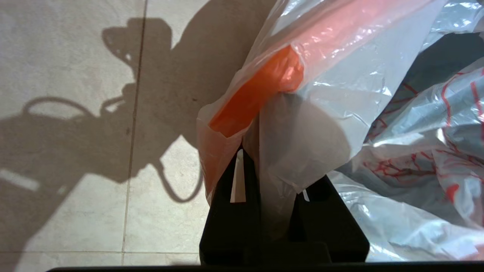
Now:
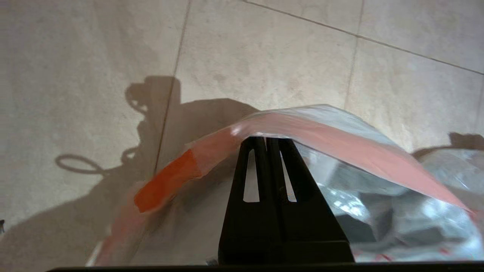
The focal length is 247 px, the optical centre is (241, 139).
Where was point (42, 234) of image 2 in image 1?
[14, 126]
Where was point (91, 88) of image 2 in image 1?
out of view
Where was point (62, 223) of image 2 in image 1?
[37, 115]
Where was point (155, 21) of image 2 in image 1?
out of view
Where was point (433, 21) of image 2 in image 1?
out of view
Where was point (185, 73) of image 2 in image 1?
out of view
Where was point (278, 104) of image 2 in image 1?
out of view
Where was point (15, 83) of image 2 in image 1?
out of view
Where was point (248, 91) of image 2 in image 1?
out of view
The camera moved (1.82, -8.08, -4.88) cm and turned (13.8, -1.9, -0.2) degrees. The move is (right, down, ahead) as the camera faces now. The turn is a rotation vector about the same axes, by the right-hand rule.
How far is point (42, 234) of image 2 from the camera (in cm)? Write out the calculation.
Same point in image 1: (14, 126)
Lens distortion: small
Corrected for the turn = (14, 126) rotated by (-13.8, 1.9, 0.2) degrees = (25, 185)
Parallax in y = 185 − 234 = -49 px
Pixels from centre = 185 − 139 = 46 px
Depth = (focal length × move down − pixels from centre × move ahead) ÷ parallax = (247 × (-8.08) − 46 × (-4.88)) ÷ (-49) = (-1995.76 − (-224.48)) ÷ (-49) = -1771.28 ÷ (-49) = 36.1 cm
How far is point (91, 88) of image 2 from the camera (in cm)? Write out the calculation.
Same point in image 1: out of view, so can't triangulate
Depth by eye ≈ 37.9 cm
